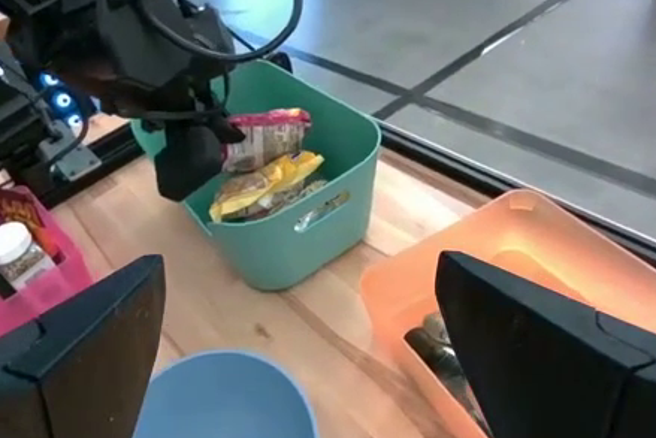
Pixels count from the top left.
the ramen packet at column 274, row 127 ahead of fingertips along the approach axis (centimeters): 39
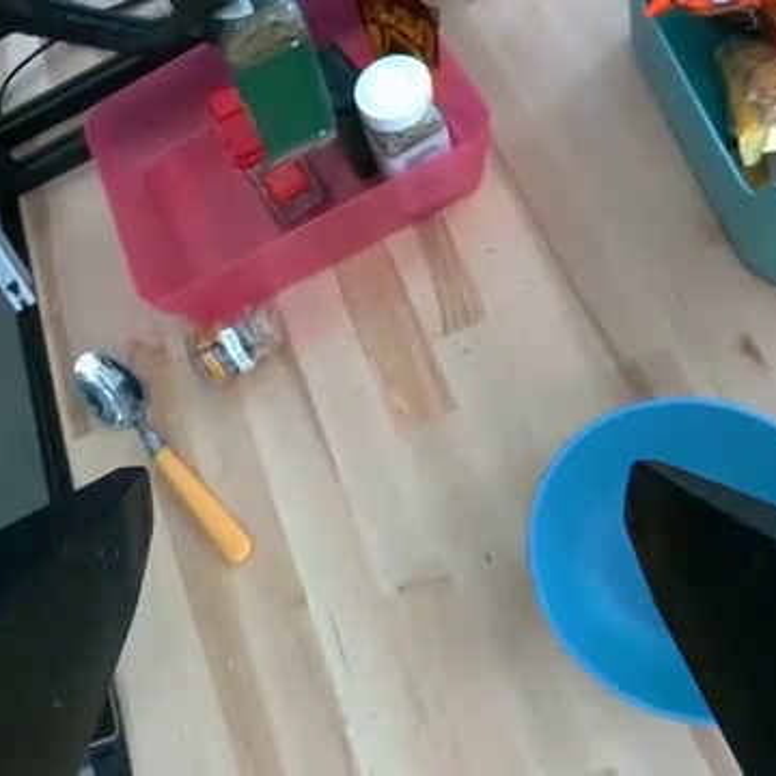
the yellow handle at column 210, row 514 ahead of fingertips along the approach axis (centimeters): 31
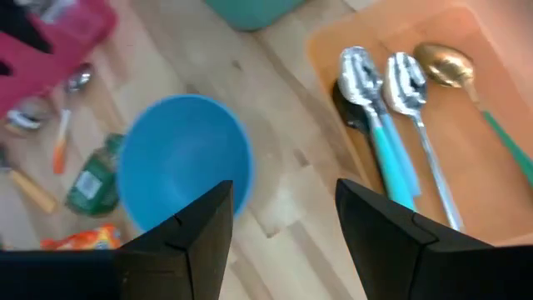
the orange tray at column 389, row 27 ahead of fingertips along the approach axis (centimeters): 22
